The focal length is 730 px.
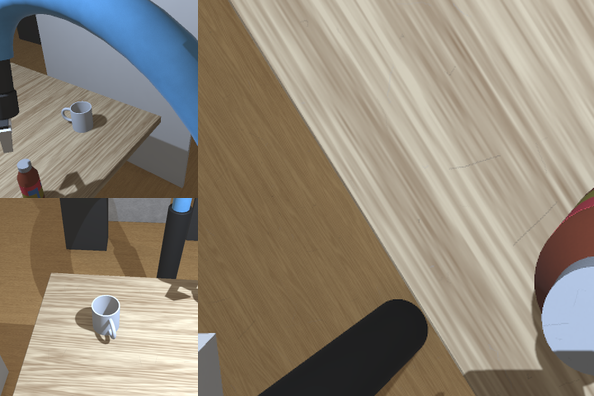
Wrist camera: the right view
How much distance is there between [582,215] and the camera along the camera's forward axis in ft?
0.726

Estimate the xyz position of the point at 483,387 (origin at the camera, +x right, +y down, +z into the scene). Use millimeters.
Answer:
(40, 88, 335)

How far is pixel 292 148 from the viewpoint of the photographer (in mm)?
1140

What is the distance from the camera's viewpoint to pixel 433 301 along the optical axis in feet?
1.109

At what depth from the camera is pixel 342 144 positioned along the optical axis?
13.52 inches

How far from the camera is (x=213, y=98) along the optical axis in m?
1.177

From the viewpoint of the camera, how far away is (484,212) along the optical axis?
1.061 feet

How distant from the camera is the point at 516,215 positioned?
0.318m

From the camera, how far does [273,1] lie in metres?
0.346

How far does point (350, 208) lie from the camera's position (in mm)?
1120
